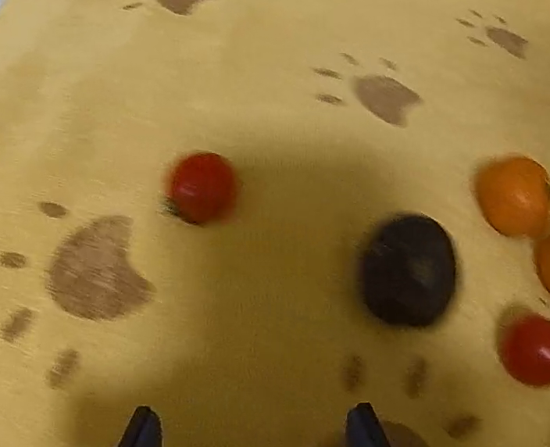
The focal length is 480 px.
**Question:** Point to the dark round fruit.
**Answer:** (x=408, y=269)

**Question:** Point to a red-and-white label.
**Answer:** Red-and-white label not found.

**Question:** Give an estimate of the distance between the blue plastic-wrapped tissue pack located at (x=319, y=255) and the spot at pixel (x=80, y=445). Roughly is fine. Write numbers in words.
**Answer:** Can't see any blue plastic-wrapped tissue pack.

